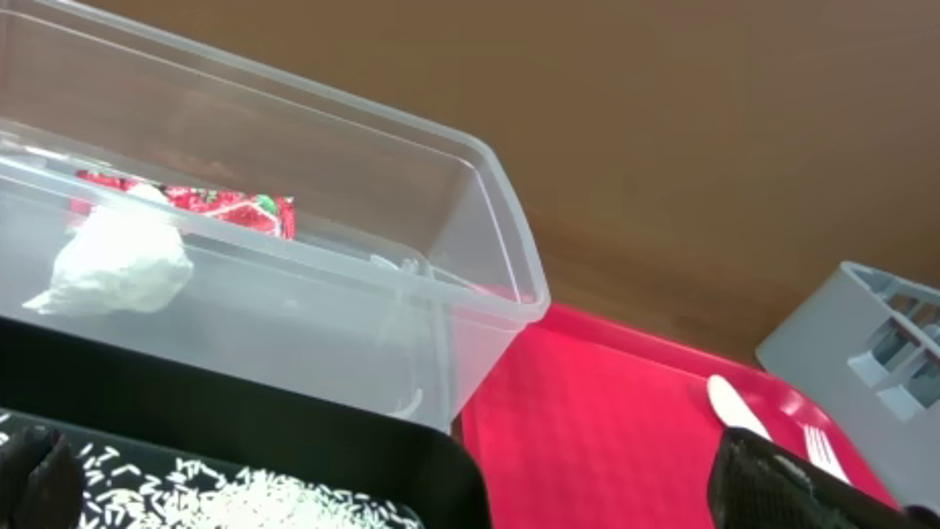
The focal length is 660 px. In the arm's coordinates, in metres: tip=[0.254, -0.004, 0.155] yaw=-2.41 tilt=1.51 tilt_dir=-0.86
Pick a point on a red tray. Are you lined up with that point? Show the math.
Red tray: at (590, 426)
Where the gripper would land if it went straight down: below the picture
Offset right in the picture ≈ 0.185 m
Offset up in the picture ≈ 0.213 m
Picture right, in the arm's axes = (cos(yaw), sin(yaw)) = (cos(-2.41), sin(-2.41)) = (-0.744, -0.668)
Picture up, in the arm's axes = (-sin(yaw), cos(yaw)) = (0.668, -0.744)
Move = offset right · picture right + offset up · picture up = 0.185 · (-0.744, -0.668) + 0.213 · (0.668, -0.744) = (0.005, -0.282) m
Goal = tip + move = (0.254, -0.004) + (0.005, -0.282) = (0.259, -0.286) m
Distance to move = √(0.005² + (-0.282)²) = 0.282 m
Lined up (within 0.02 m)? 0.282 ≥ 0.02, so no
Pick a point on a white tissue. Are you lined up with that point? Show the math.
White tissue: at (122, 266)
Where the gripper would land if it went straight down: below the picture
Offset right in the picture ≈ -0.077 m
Offset up in the picture ≈ 0.149 m
Picture right, in the arm's axes = (cos(yaw), sin(yaw)) = (cos(-2.41), sin(-2.41)) = (-0.744, -0.668)
Picture up, in the arm's axes = (-sin(yaw), cos(yaw)) = (0.668, -0.744)
Move = offset right · picture right + offset up · picture up = -0.077 · (-0.744, -0.668) + 0.149 · (0.668, -0.744) = (0.157, -0.059) m
Goal = tip + move = (0.254, -0.004) + (0.157, -0.059) = (0.411, -0.063) m
Distance to move = √(0.157² + (-0.059)²) = 0.168 m
Lined up (within 0.02 m)? 0.168 ≥ 0.02, so no
